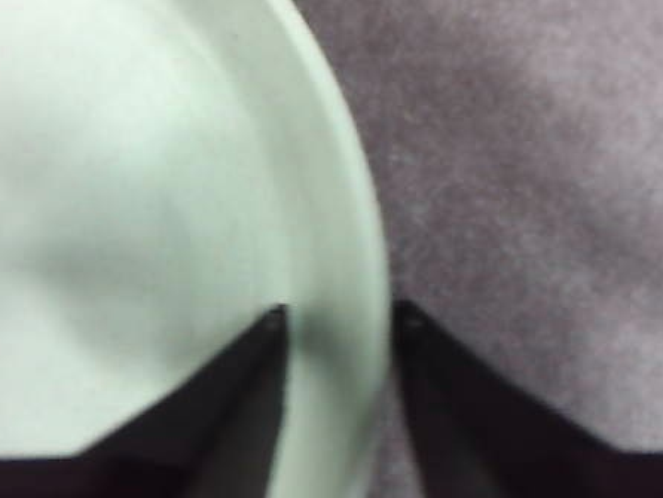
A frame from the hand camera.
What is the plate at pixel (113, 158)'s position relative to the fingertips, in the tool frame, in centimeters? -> Left: 5.3 cm / up: 2.4 cm / forward: 3.2 cm.
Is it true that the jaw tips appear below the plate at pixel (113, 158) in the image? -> Yes.
